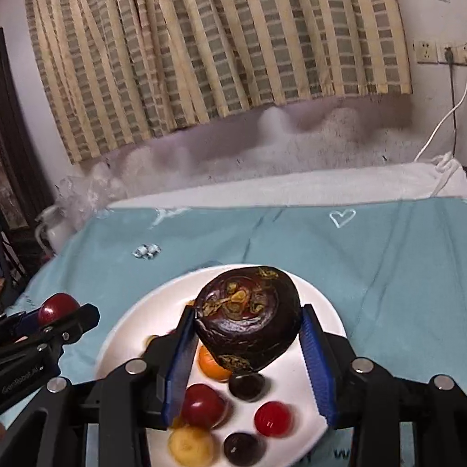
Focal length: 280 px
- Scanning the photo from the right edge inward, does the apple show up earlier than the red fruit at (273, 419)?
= no
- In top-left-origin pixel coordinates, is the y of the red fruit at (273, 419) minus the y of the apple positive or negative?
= positive
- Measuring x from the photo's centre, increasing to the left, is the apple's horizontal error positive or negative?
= positive
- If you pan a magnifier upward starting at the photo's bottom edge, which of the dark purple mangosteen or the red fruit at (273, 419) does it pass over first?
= the red fruit
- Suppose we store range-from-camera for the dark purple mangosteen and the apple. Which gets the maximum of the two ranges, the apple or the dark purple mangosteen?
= the apple
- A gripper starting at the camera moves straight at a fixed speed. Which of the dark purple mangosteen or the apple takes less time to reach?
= the dark purple mangosteen
